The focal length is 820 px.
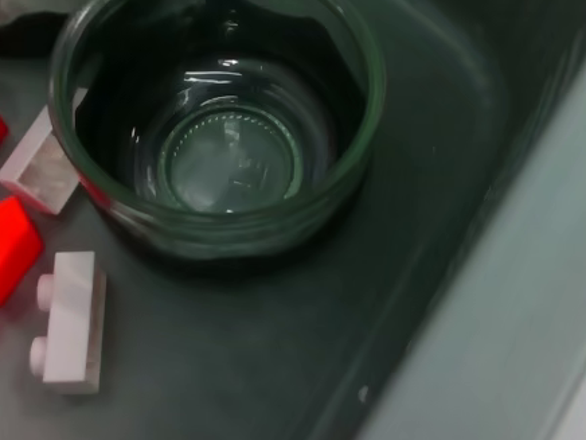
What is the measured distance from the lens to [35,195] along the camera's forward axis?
212 mm

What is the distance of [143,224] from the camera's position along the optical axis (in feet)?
0.573

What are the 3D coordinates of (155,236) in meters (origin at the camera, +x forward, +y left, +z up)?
(0.179, 0.030, -0.003)

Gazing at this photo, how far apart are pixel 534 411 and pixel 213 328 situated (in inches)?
6.34

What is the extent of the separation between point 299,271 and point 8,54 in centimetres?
9.9

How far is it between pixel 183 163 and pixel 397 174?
6.0 cm

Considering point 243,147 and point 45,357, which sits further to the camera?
point 243,147

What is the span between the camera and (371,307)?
8.45 inches

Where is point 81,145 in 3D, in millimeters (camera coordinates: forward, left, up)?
(175, 45, 16)

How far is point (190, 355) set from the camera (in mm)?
210

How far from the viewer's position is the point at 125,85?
21.0cm

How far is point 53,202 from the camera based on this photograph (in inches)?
8.54

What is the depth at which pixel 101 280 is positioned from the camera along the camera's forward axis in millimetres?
208

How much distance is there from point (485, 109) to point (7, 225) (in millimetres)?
134

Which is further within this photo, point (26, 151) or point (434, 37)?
point (434, 37)

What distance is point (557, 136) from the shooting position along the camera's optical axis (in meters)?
0.063

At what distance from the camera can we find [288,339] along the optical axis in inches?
8.32

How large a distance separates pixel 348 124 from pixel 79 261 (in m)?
0.074

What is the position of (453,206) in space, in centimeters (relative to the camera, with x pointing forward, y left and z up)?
(22.5, -4.4, 0.4)

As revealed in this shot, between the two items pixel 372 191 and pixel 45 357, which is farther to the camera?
pixel 372 191
